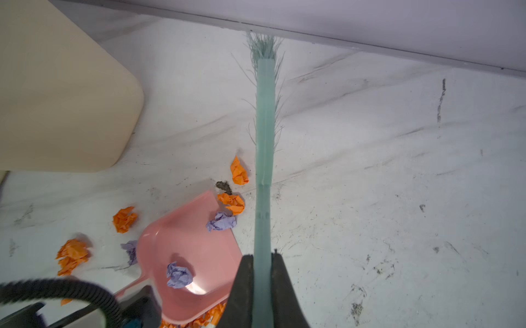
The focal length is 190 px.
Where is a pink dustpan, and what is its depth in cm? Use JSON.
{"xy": [176, 238], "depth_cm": 30.2}
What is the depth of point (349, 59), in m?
0.319
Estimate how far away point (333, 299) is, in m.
0.268
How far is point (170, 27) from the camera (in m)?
0.363
